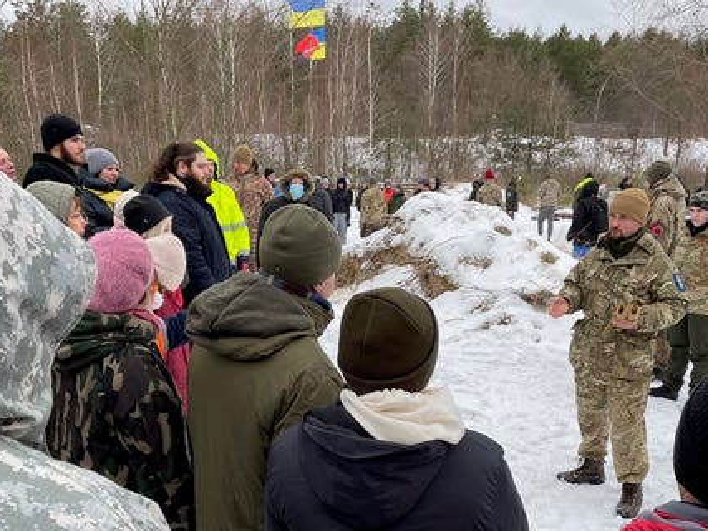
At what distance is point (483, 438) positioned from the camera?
1.44m

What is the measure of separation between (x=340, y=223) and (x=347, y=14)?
67.3 feet

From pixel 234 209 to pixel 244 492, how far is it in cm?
383

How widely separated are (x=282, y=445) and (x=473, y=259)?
6763 millimetres

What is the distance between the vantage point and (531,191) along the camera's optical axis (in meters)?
29.3

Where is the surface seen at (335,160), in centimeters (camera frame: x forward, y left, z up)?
(2953, 87, 504)

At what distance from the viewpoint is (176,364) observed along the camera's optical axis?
2.75m

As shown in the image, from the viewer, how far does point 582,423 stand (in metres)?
3.91

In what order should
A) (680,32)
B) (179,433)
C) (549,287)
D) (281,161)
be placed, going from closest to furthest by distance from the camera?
(179,433)
(549,287)
(680,32)
(281,161)

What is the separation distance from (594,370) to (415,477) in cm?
278

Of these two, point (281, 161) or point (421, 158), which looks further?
point (421, 158)

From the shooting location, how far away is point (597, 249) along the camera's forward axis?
12.4ft

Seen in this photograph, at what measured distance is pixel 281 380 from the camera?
1.85m

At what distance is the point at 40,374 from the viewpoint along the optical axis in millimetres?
868

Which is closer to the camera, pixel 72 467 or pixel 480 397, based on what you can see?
pixel 72 467

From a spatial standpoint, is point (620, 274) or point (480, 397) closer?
point (620, 274)

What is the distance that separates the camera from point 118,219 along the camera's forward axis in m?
3.34

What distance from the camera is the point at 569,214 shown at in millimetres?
21166

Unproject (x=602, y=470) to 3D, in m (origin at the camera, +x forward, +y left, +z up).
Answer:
(3.94, -1.59, -1.31)

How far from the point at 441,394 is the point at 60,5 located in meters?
28.0

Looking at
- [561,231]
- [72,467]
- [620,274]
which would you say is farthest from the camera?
[561,231]

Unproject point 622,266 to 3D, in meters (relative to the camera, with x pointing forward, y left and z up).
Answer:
(3.61, -1.57, 0.00)

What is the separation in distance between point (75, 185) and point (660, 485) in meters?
4.35
